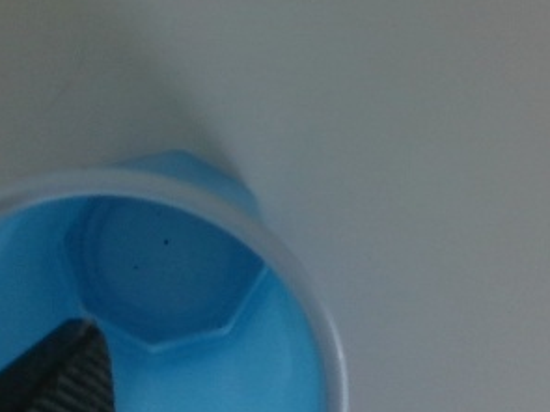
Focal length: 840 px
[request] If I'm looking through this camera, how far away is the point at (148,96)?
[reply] 195 mm
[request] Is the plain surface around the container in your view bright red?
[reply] No, the surface around the container is grey, not bright red.
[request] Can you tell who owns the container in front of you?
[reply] No, I can't tell from the photo who owns the container.
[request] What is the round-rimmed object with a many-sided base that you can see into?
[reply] A blue cup
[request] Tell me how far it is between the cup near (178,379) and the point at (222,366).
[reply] 11 mm
